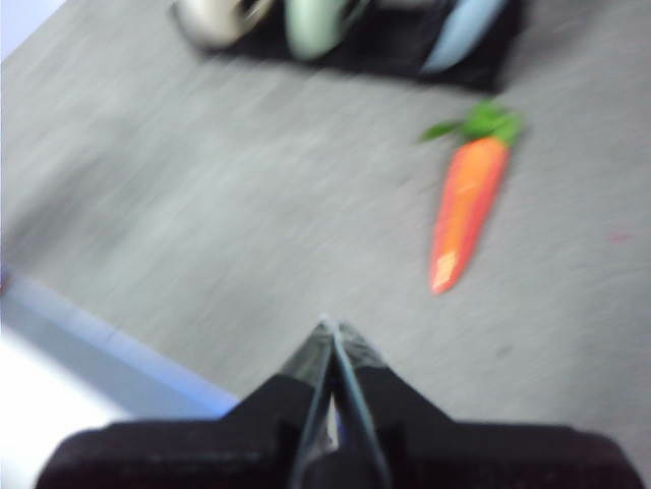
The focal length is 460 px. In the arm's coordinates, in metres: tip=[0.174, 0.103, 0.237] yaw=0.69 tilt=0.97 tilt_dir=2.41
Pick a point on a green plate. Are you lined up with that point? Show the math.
Green plate: at (316, 24)
Spot straight below the gripper: (400, 457)
Gap right in the image ≈ -0.048 m
Gap up in the image ≈ 0.390 m
Image right, in the arm's axes = (cos(yaw), sin(yaw)) = (cos(0.69), sin(0.69)) = (0.771, 0.637)
Image up, in the arm's axes = (-sin(yaw), cos(yaw)) = (-0.637, 0.771)
Move = gap right × image right + gap up × image up = -0.048 × (0.771, 0.637) + 0.390 × (-0.637, 0.771) = (-0.285, 0.270) m
Target = tip + move = (0.174, 0.103) + (-0.285, 0.270) = (-0.111, 0.373) m
Length of the move = √((-0.285)² + 0.270²) = 0.393 m
Lined up (within 0.02 m)? 0.393 ≥ 0.02, so no
